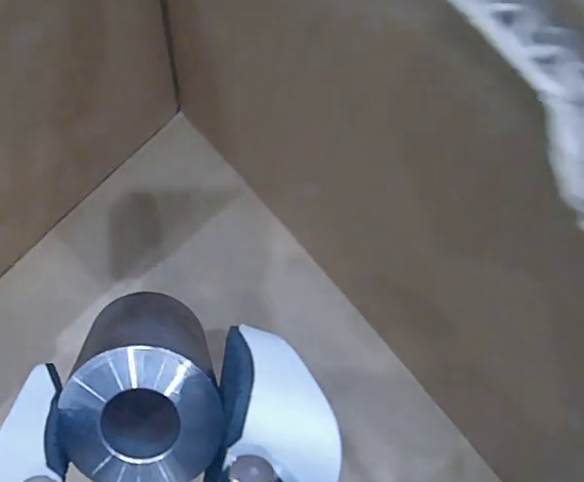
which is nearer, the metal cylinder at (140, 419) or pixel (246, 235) the metal cylinder at (140, 419)
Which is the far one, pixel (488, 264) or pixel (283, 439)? pixel (488, 264)
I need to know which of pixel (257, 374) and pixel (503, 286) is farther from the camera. pixel (503, 286)
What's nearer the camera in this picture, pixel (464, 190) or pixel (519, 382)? pixel (464, 190)
